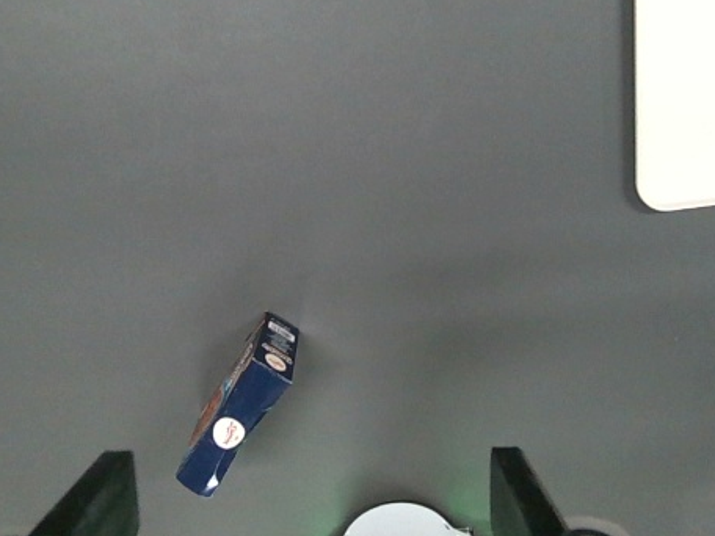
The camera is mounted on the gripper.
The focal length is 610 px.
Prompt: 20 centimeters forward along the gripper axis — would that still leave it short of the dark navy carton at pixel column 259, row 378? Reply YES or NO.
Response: YES

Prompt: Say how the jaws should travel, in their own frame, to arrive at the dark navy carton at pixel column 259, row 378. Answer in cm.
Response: You'd move 7.1 centimeters to the left, 12.6 centimeters down and 37.9 centimeters forward.

